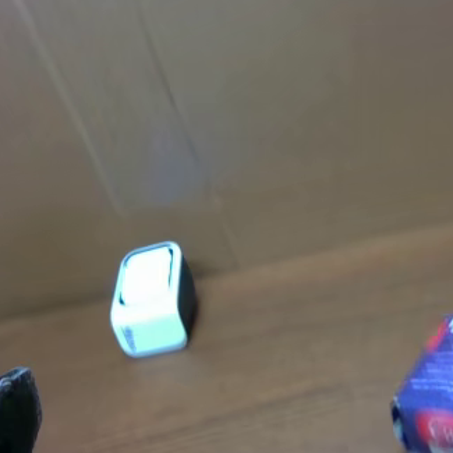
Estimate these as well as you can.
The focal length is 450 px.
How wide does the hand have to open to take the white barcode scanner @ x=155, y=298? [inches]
4.2 inches
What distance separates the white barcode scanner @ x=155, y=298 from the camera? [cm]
55.8 centimetres
